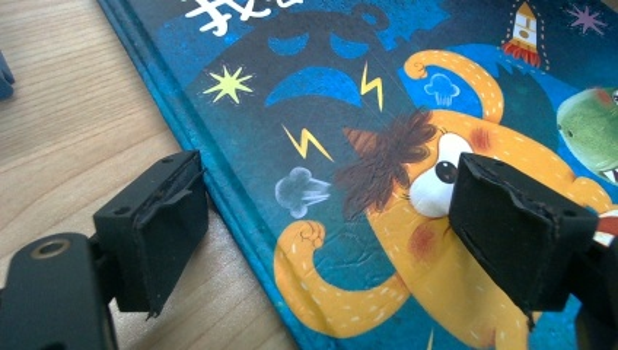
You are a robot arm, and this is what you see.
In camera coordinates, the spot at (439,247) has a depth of 0.09m.
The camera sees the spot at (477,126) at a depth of 0.11m.
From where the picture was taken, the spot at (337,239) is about 0.09m away.
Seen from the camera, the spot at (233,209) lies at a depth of 0.09m.
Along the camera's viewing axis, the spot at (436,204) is 0.10m out.
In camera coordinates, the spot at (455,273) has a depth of 0.09m.
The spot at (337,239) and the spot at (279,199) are 0.02m apart.
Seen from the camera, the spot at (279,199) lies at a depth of 0.09m.
